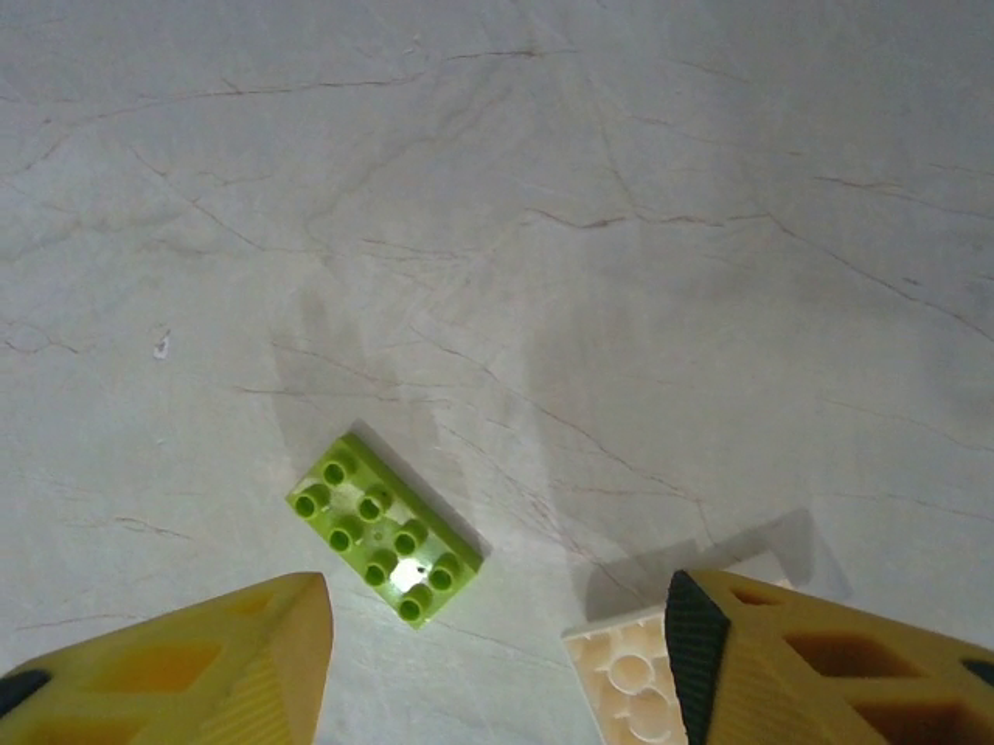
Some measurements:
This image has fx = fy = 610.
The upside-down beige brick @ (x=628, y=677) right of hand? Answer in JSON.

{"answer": true}

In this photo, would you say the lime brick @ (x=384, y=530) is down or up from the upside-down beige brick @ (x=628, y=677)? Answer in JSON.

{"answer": "up"}

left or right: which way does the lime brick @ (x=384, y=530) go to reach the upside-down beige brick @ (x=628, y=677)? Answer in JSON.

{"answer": "right"}

